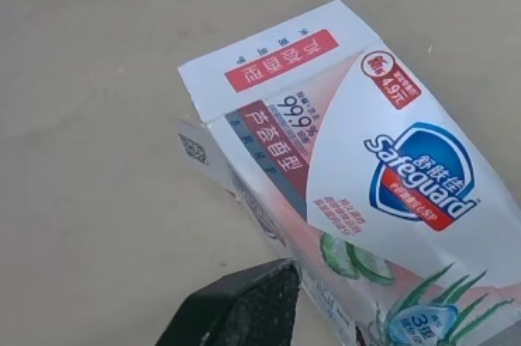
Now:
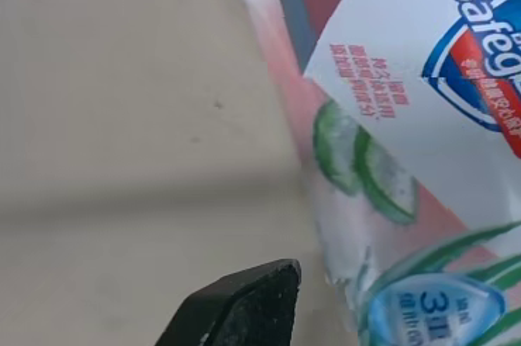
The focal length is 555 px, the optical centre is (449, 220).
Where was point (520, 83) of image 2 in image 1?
[423, 189]
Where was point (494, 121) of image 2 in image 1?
[416, 215]
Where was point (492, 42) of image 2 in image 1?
[403, 169]
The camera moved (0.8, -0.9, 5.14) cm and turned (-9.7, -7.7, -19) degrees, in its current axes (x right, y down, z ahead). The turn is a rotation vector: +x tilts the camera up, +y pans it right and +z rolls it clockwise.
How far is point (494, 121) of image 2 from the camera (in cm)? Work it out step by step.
In image 1: (416, 215)
Lens distortion: small
Corrected for the turn = (416, 215) rotated by (9.7, 7.7, 19) degrees = (509, 123)
Shift in x = 509 - 494 = 15 px
Pixels from centre = 509 - 449 = 60 px
Depth = (focal length * move right - pixels from centre * move ahead) / shift = (555 * 0.8 - 60 * 5.14) / 15 = (444 - 308.4) / 15 = 135.6 / 15 = 9.0 cm
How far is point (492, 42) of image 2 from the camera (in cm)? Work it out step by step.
In image 1: (403, 169)
Lens distortion: small
Corrected for the turn = (403, 169) rotated by (9.7, 7.7, 19) degrees = (512, 73)
Shift in y = 73 - 42 = 31 px
Pixels from centre = 73 - 220 = -147 px
Depth = (focal length * move down - pixels from centre * move ahead) / shift = (555 * (-0.9) - (-147) * 5.14) / 31 = (-499.5 - (-755.58)) / 31 = 256.08 / 31 = 8.3 cm
